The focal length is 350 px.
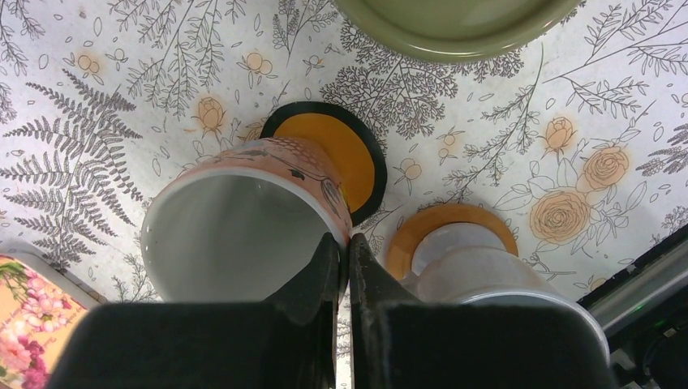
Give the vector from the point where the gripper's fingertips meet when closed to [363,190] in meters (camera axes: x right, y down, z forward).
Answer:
(0.011, -0.024, 0.086)

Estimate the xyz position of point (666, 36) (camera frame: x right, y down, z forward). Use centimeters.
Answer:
(18.0, -9.2, 19.7)

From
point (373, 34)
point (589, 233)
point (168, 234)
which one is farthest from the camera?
point (589, 233)

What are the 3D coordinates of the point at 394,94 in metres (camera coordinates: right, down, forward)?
(0.029, -0.064, 0.215)

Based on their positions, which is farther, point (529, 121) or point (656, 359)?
point (656, 359)

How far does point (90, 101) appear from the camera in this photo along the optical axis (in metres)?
0.227

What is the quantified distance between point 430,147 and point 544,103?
73 millimetres

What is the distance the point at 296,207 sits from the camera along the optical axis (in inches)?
8.12

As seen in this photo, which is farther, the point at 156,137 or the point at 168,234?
the point at 156,137

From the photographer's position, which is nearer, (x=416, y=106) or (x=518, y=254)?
(x=416, y=106)

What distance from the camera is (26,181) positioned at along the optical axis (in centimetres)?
24.8

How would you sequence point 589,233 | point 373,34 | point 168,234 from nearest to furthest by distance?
1. point 168,234
2. point 373,34
3. point 589,233

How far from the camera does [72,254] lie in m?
0.265

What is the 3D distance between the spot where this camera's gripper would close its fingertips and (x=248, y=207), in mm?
69

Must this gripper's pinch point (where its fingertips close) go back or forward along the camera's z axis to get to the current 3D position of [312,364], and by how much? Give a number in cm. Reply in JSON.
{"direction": "back", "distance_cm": 9.5}

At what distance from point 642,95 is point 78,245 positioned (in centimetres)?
39.7

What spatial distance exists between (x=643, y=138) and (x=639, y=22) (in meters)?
0.068

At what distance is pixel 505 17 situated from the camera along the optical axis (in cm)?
18.9

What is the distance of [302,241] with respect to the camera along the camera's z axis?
0.193 meters

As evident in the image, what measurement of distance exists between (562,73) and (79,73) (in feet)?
0.982

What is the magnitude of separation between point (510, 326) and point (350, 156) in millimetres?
200

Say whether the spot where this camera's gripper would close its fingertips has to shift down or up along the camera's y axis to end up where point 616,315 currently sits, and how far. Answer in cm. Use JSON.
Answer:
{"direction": "down", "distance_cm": 7.0}

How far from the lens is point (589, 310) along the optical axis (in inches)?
10.76

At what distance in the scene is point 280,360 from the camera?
0.120 feet

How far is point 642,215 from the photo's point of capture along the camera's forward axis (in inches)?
9.10

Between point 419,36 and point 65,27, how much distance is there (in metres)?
0.214

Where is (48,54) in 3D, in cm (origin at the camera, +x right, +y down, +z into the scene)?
(-18.9, -9.1, 21.9)
